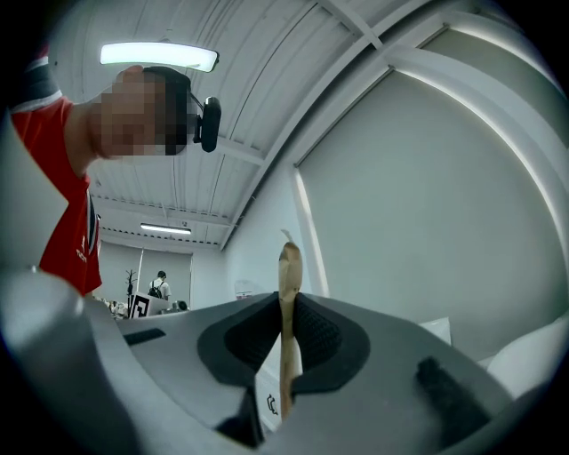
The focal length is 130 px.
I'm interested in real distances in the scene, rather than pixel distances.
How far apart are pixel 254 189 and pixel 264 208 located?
2.052 feet

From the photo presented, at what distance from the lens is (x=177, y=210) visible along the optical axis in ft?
8.26

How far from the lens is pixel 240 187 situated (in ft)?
7.71

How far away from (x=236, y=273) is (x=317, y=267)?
2.26 metres

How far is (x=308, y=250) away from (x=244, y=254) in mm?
1722

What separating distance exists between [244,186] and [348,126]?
1886 millimetres

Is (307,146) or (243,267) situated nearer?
(307,146)

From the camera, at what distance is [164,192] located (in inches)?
78.66

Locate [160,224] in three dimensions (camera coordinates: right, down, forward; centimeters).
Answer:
(-331.6, -7.2, 278.5)

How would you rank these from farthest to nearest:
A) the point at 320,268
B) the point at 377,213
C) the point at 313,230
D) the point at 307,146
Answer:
the point at 307,146 → the point at 313,230 → the point at 320,268 → the point at 377,213

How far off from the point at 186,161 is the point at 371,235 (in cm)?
245.6

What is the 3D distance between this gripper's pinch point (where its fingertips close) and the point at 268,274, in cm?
154.6

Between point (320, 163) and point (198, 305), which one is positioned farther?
point (198, 305)

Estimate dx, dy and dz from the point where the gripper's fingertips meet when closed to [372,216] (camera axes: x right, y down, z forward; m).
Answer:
(0.602, -0.127, 0.721)

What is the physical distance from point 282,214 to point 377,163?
1.02m

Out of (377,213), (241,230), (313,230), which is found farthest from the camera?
(241,230)

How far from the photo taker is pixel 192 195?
2268mm

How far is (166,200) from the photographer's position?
2.19 metres

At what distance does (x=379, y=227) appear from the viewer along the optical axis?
2.574 ft

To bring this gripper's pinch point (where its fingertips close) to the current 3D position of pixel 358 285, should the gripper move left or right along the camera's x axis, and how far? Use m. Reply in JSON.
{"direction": "right", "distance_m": 0.512}

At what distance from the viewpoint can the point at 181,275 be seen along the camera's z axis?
11.760 ft

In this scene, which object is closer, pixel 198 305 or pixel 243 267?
pixel 243 267

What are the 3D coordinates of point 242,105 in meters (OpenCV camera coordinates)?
(-0.497, -1.383, 1.173)

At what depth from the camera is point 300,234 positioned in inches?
45.61

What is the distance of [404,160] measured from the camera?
0.66m

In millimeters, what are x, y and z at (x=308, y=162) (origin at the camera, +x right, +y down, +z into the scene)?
(272, -773, 1495)

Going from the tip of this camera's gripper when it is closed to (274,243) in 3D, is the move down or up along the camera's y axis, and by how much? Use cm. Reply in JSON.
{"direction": "down", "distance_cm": 13.1}
